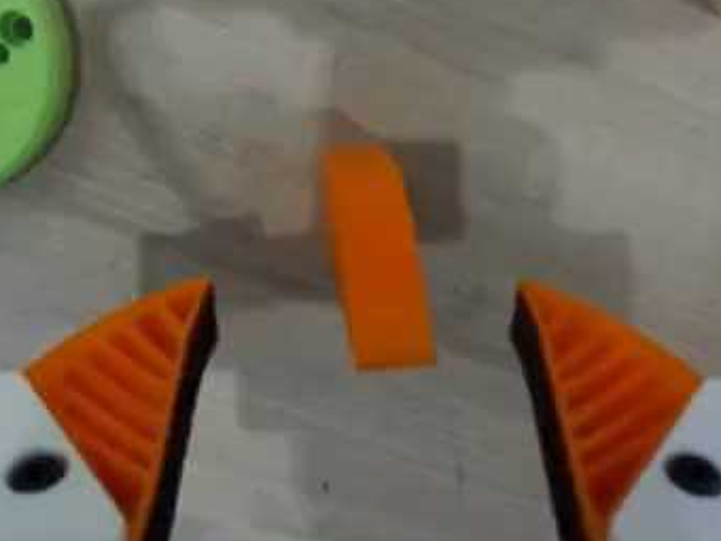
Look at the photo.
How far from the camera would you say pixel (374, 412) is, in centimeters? around 28.3 cm
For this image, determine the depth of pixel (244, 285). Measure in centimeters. around 26.4 cm
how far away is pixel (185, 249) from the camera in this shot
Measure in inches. around 10.2 in
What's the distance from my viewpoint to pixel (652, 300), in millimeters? around 275 mm
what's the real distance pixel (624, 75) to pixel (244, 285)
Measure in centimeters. around 14.1 cm
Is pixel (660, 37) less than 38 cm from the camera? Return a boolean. true
